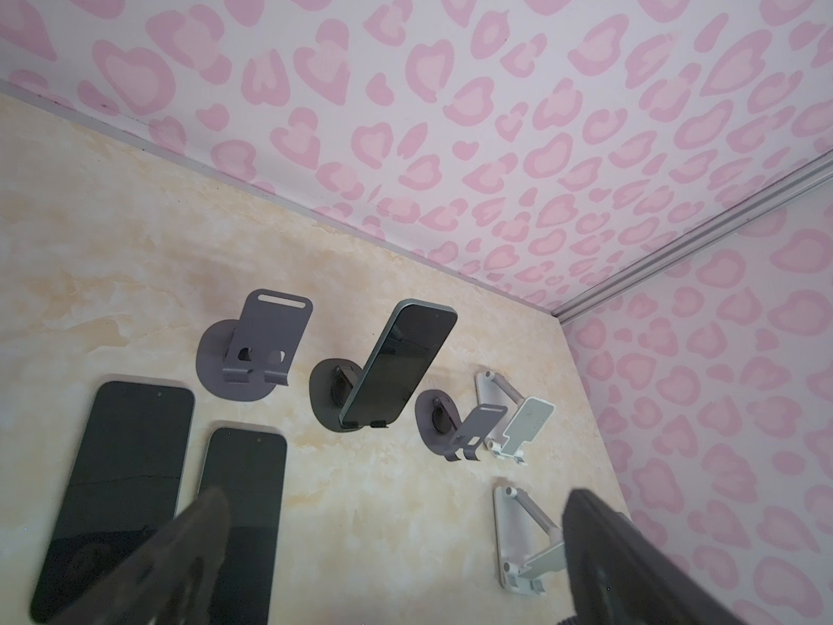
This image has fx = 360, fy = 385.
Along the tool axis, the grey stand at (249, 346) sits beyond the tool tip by 20 cm.
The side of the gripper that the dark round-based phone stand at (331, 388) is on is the left.
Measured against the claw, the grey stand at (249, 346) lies left.
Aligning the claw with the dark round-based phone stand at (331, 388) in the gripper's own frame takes 7 cm to the left and 18 cm down.
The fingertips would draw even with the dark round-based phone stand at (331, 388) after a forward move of 27 cm.
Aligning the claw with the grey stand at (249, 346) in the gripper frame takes 12 cm to the left and 8 cm down.
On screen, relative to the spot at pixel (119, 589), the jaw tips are higher.
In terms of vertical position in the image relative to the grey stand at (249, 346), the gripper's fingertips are further down.
